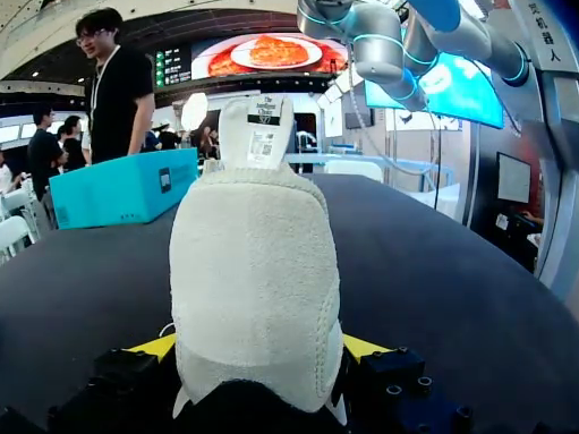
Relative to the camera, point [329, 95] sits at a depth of 6.201 m.
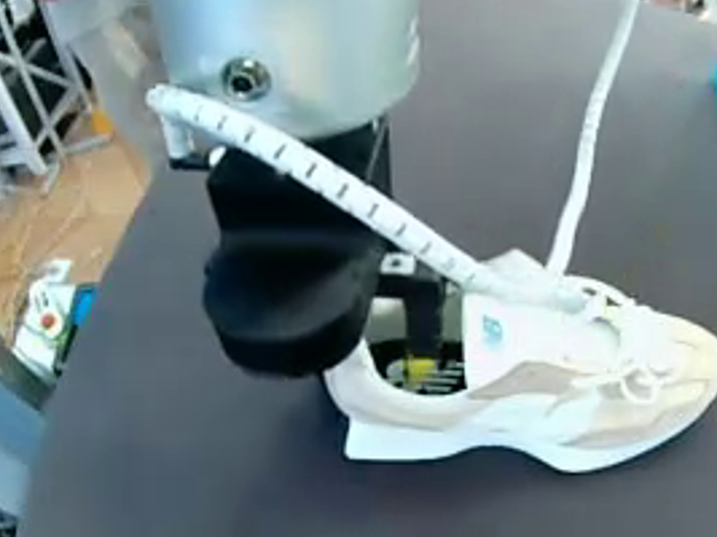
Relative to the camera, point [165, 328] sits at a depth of 0.470 m.
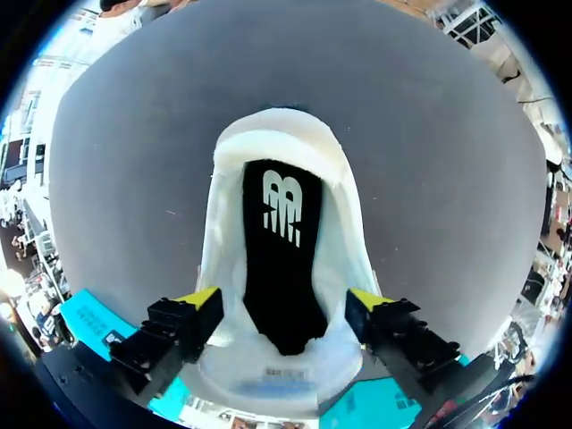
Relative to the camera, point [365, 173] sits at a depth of 0.168 m.
